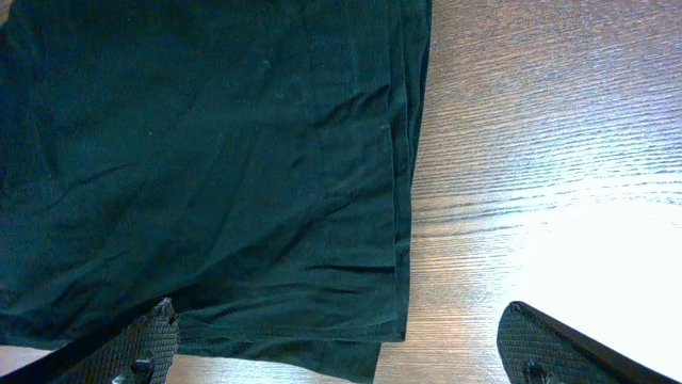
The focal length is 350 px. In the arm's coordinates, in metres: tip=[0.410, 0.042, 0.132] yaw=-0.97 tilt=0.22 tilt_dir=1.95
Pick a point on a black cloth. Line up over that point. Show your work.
Black cloth: pixel (209, 118)
Going straight down, the gripper lands at: (387, 165)
Gap right in the picture ~ -0.125 m
Gap up in the picture ~ 0.025 m
Picture right, in the arm's axes = (cos(yaw), sin(yaw)) = (cos(-0.97), sin(-0.97)) = (0.565, -0.825)
Picture up, in the arm's axes = (-sin(yaw), cos(yaw)) = (0.825, 0.565)
Move = gap right * picture right + gap up * picture up = -0.125 * (0.565, -0.825) + 0.025 * (0.825, 0.565) = (-0.050, 0.117) m
Target = tip + move = (0.410, 0.042) + (-0.050, 0.117) = (0.360, 0.159) m
Distance to move = sqrt((-0.050)**2 + 0.117**2) = 0.127 m
Lined up before the move (within 0.02 m)? 0.127 >= 0.02, so no
